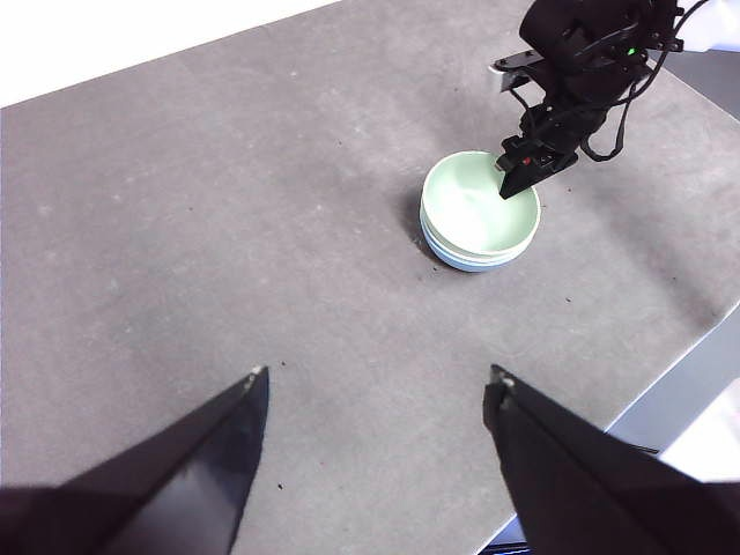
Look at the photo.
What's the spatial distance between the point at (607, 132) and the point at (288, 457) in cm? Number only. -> 68.6
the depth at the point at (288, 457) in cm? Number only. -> 50.4
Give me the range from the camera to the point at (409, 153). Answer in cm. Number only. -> 75.8
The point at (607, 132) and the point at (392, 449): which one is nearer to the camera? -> point at (392, 449)
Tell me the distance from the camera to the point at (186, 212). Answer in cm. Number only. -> 65.2
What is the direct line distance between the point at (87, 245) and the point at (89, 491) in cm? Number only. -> 62.2
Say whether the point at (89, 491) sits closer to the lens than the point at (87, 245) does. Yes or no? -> Yes.
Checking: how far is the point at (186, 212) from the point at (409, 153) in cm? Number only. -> 31.8
